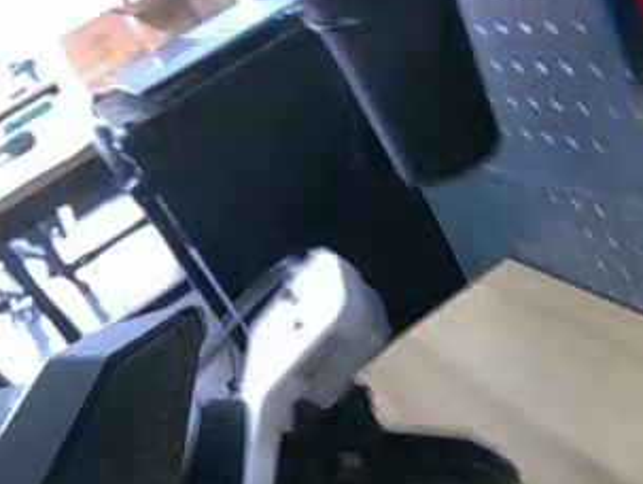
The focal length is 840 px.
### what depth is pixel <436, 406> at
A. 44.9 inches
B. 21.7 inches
B

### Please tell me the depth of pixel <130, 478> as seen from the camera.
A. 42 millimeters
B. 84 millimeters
B

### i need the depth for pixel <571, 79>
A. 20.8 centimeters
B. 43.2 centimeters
B

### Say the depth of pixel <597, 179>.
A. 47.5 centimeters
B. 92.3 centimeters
A

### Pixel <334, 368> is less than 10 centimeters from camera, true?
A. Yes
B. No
B

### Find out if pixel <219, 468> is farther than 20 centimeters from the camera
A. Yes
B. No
A

